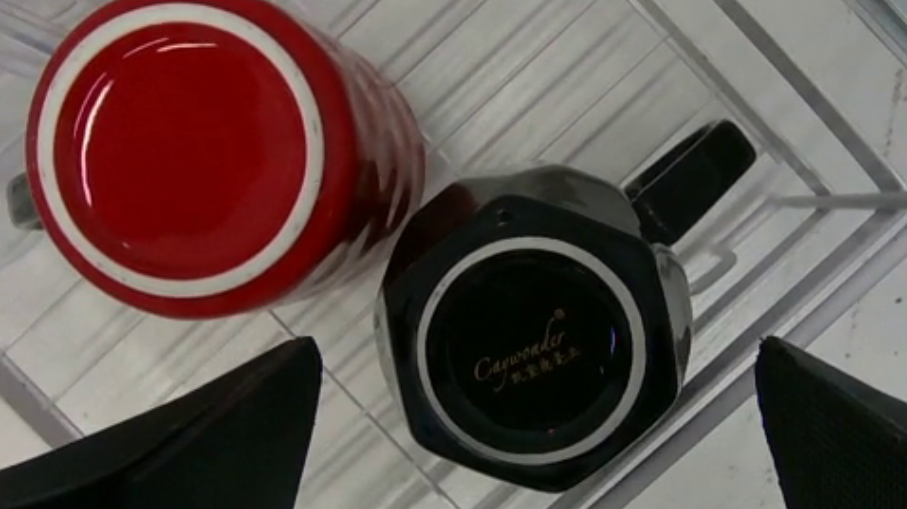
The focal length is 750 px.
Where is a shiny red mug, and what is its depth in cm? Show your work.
Position in the image: (222, 162)
Opposite edges: (131, 302), (299, 23)
Size in pixels = √((299 − 131)² + (302 − 23)²) = 326 px
True size ≈ 7.8 cm
Depth = focal length × true size ÷ size in pixels = 750 × 7.8 ÷ 326 = 17.9 cm
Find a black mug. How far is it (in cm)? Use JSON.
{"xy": [534, 306], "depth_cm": 15.1}
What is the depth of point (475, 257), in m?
0.149
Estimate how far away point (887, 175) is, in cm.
30.7
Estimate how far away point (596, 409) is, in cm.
15.0
